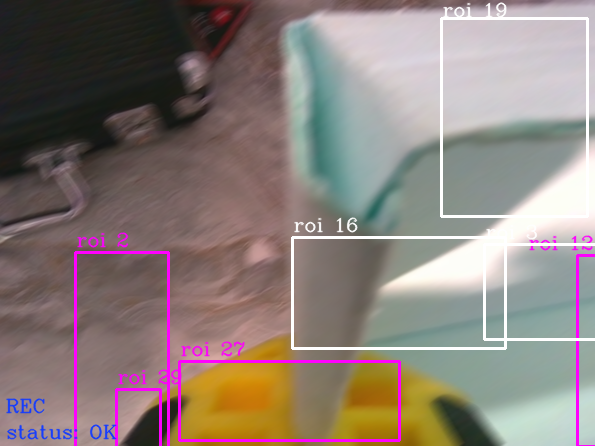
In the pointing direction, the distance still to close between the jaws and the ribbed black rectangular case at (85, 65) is 14.9 centimetres.
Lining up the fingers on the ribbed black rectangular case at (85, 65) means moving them 12.4 centimetres to the left and 6.5 centimetres up.
